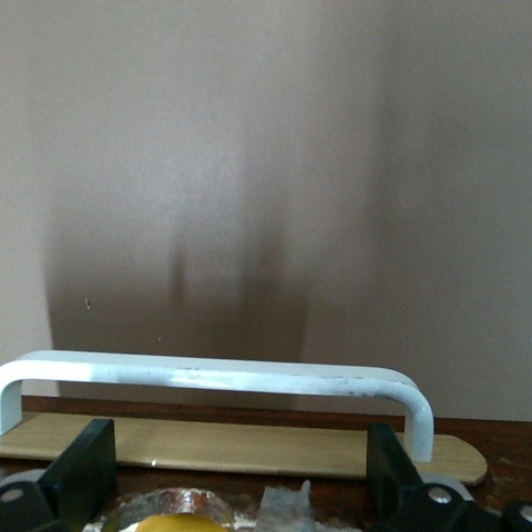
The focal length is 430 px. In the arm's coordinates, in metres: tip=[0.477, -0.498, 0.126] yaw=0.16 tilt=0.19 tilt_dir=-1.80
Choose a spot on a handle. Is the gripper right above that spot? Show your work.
Handle: pixel (200, 378)
Where the gripper would land: (267, 309)
Offset right in the image ~ -0.015 m
Offset up in the image ~ 0.022 m, ignoring height (the point only appears below the landing spot because of the viewpoint)
Image right, in the arm's axes = (cos(yaw), sin(yaw)) = (cos(0.16), sin(0.16)) = (0.987, 0.159)
Image up, in the arm's axes = (-sin(yaw), cos(yaw)) = (-0.159, 0.987)
Move = offset right * image right + offset up * image up = -0.015 * (0.987, 0.159) + 0.022 * (-0.159, 0.987) = (-0.018, 0.019) m
Target = tip + move = (0.477, -0.498) + (-0.018, 0.019) = (0.459, -0.479) m
Distance to move = sqrt((-0.018)**2 + 0.019**2) = 0.026 m
Lined up (within 0.02 m)? 0.026 >= 0.02, so no
